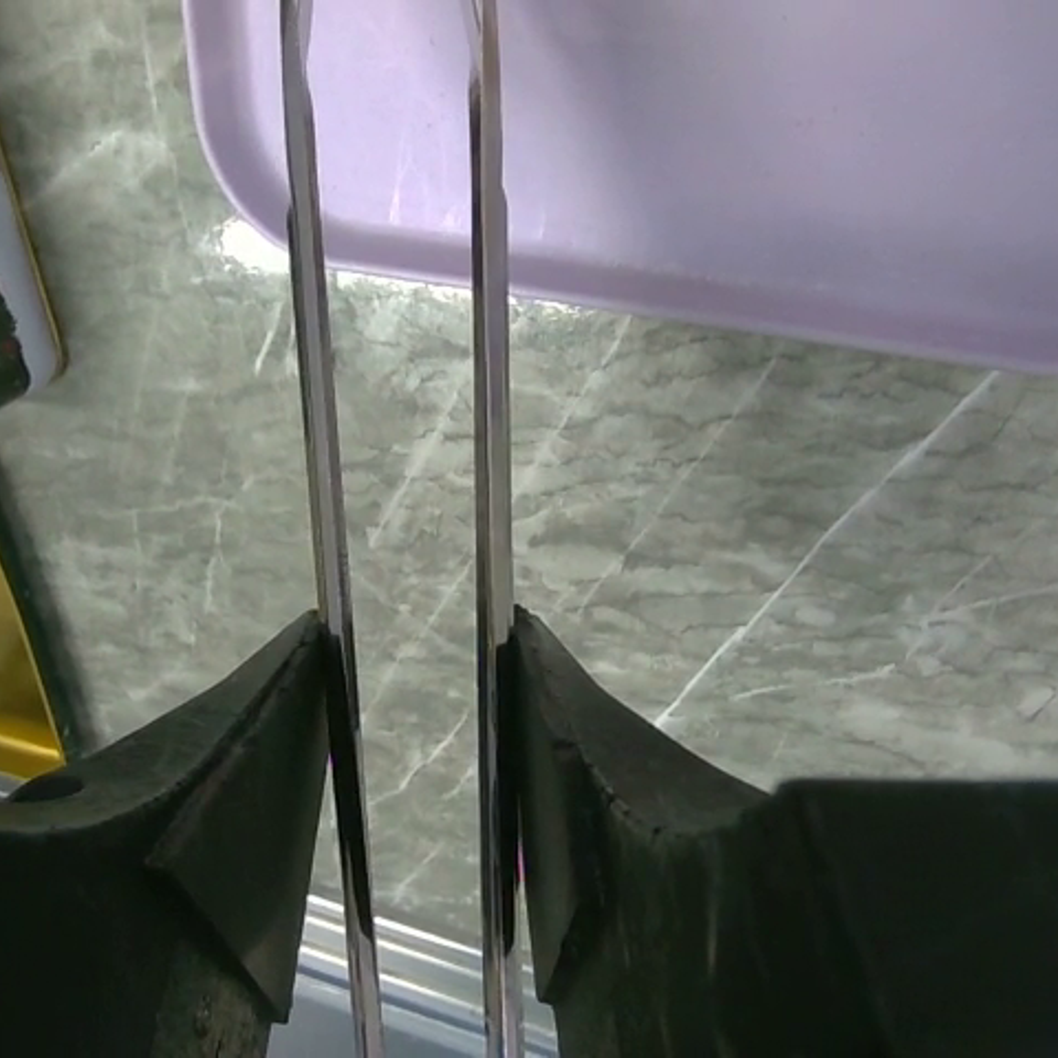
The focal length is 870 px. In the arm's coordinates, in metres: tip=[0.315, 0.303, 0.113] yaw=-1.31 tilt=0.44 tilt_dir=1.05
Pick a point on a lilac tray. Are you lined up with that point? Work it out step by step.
Lilac tray: pixel (898, 175)
Spot straight below the gripper: (553, 404)
Gap right in the picture ≈ 0.068 m
Gap up in the picture ≈ 0.062 m
Picture right, in the arm's axes = (cos(yaw), sin(yaw)) = (cos(-1.31), sin(-1.31)) = (0.258, -0.966)
Picture up, in the arm's axes = (-sin(yaw), cos(yaw)) = (0.966, 0.258)
Move = gap right × picture right + gap up × picture up = 0.068 × (0.258, -0.966) + 0.062 × (0.966, 0.258) = (0.077, -0.050) m
Target = tip + move = (0.315, 0.303) + (0.077, -0.050) = (0.392, 0.253) m
Length of the move = √(0.077² + (-0.050)²) = 0.092 m
Lined up (within 0.02 m)? 0.092 ≥ 0.02, so no
